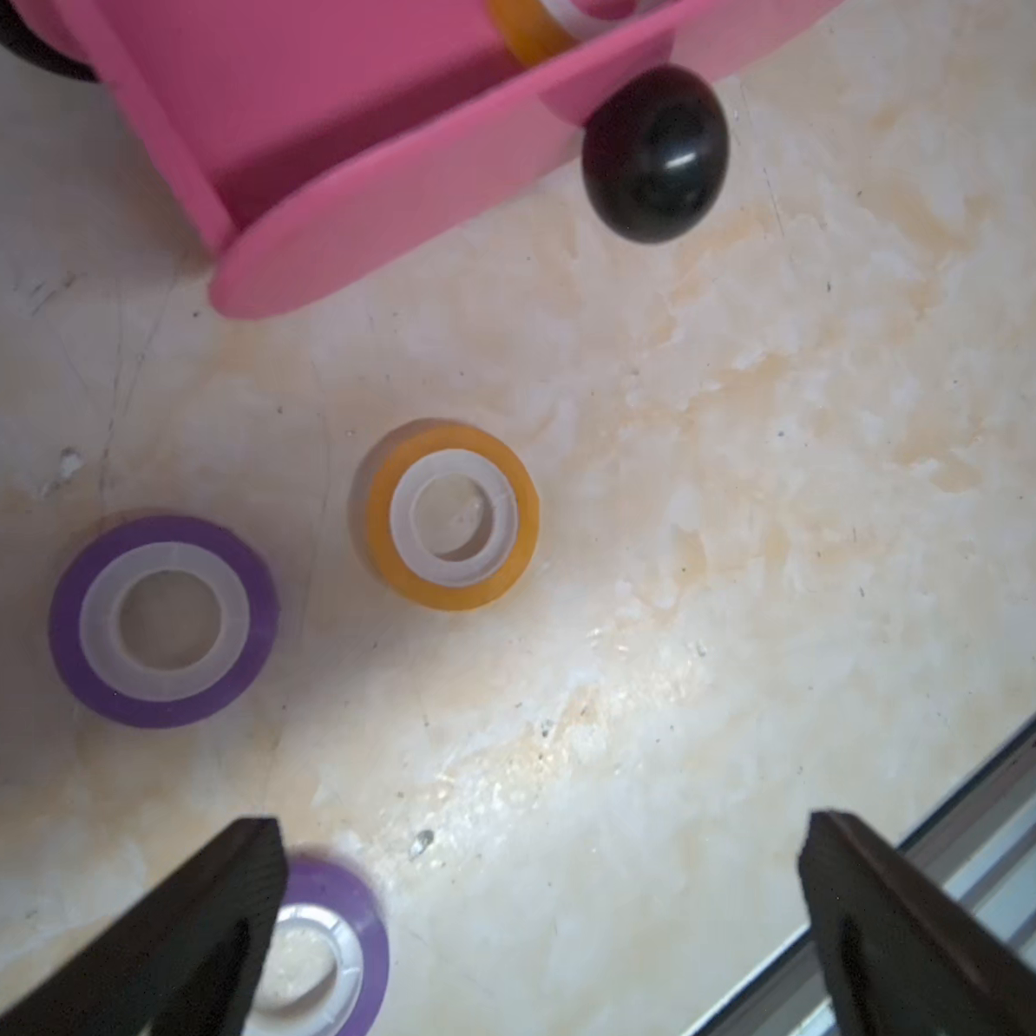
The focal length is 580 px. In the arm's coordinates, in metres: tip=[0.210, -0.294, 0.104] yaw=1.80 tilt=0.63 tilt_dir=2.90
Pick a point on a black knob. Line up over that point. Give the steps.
Black knob: at (656, 139)
Going straight down, the gripper lands at: (447, 710)
Gap right in the picture ≈ 0.025 m
Gap up in the picture ≈ 0.119 m
Picture right, in the arm's axes = (cos(yaw), sin(yaw)) = (cos(1.80), sin(1.80)) = (-0.227, 0.974)
Picture up, in the arm's axes = (-sin(yaw), cos(yaw)) = (-0.974, -0.227)
Move = gap right * picture right + gap up * picture up = 0.025 * (-0.227, 0.974) + 0.119 * (-0.974, -0.227) = (-0.122, -0.003) m
New position = tip + move = (0.210, -0.294) + (-0.122, -0.003) = (0.088, -0.297) m
Length of the move = sqrt((-0.122)^2 + (-0.003)^2) = 0.122 m
Lined up before the move (within 0.02 m)? 0.122 >= 0.02, so no
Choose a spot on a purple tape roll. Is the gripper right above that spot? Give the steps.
Purple tape roll: at (141, 533)
Going straight down, the gripper lands at: (447, 710)
Gap right in the picture ≈ -0.084 m
Gap up in the picture ≈ 0.051 m
Picture right, in the arm's axes = (cos(yaw), sin(yaw)) = (cos(1.80), sin(1.80)) = (-0.227, 0.974)
Picture up, in the arm's axes = (-sin(yaw), cos(yaw)) = (-0.974, -0.227)
Move = gap right * picture right + gap up * picture up = -0.084 * (-0.227, 0.974) + 0.051 * (-0.974, -0.227) = (-0.031, -0.093) m
New position = tip + move = (0.210, -0.294) + (-0.031, -0.093) = (0.179, -0.387) m
Length of the move = sqrt((-0.031)^2 + (-0.093)^2) = 0.098 m
Lined up (within 0.02 m)? 0.098 >= 0.02, so no
